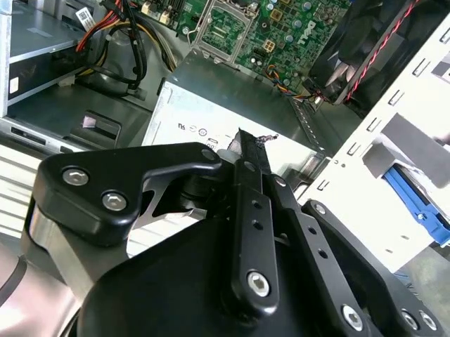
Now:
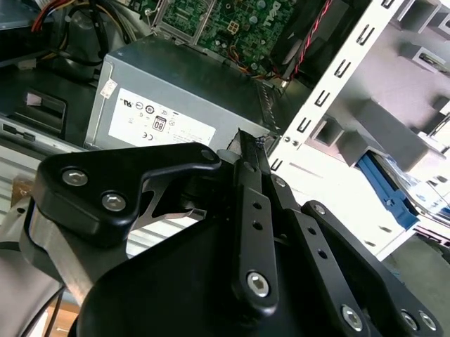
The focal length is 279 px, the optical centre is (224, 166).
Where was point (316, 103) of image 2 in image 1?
[368, 129]
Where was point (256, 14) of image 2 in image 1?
[291, 33]
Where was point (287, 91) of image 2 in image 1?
[322, 108]
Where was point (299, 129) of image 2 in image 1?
[348, 153]
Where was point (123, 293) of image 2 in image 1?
on the gripper
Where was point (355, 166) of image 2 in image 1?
[381, 177]
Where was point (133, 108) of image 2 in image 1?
[187, 131]
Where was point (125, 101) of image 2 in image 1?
[179, 124]
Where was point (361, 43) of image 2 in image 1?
[417, 75]
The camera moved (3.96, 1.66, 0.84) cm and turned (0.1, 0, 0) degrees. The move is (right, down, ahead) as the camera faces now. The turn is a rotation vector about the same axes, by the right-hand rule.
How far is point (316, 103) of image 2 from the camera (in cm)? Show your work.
Same point in image 1: (368, 129)
Lens distortion: small
Without the rotation = (368, 129) rotated by (-0.1, 0, 0) degrees = (368, 129)
Shift in x = 368 - 316 = 52 px
Pixels from centre = 368 - 224 = 144 px
Depth = (focal length × move right - pixels from centre × move ahead) / shift = (279 × 3.96 - 144 × 0.84) / 52 = (1104.84 - 120.96) / 52 = 983.88 / 52 = 18.9 cm
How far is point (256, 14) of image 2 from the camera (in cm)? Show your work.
Same point in image 1: (291, 33)
Lens distortion: small
Without the rotation = (291, 33) rotated by (-0.1, 0, 0) degrees = (291, 34)
Shift in x = 291 - 256 = 35 px
Pixels from centre = 291 - 224 = 67 px
Depth = (focal length × move right - pixels from centre × move ahead) / shift = (279 × 3.96 - 67 × 0.84) / 35 = (1104.84 - 56.28) / 35 = 1048.56 / 35 = 30.0 cm
